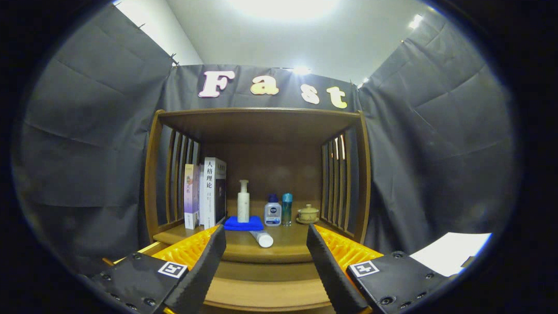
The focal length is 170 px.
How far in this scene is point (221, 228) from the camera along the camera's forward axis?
0.442 feet

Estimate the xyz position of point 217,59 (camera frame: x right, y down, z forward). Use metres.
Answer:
(-1.009, -1.917, 2.266)

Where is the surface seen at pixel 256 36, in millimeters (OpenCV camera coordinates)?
(-285, -2005, 1818)

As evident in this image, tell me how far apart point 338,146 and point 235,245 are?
470 millimetres

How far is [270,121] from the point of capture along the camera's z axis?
45.5cm

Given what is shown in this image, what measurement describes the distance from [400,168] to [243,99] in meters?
1.317

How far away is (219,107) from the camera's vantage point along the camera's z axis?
1.202m

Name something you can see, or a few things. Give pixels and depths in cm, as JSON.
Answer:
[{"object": "squat blue-capped bottle", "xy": [273, 213], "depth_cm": 56.4}, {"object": "blue cloth", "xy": [251, 225], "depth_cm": 50.9}, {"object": "tall pale pump bottle", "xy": [244, 201], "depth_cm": 57.0}, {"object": "small lidded cup", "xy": [308, 213], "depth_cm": 58.2}, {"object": "wooden cabinet", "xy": [153, 174], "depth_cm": 34.7}, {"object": "countertop", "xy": [285, 241], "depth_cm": 41.6}]

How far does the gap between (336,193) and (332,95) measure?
1.388 meters

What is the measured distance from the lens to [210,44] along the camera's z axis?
6.237 ft

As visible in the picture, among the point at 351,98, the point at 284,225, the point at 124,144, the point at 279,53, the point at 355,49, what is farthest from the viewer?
the point at 279,53

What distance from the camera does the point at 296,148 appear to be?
0.725m

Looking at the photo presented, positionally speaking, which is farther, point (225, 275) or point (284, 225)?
point (284, 225)

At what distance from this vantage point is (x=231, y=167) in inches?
27.26

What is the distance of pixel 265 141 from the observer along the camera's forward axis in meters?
0.670

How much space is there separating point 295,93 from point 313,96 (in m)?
0.177

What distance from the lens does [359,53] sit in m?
1.904

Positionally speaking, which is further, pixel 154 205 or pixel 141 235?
pixel 141 235
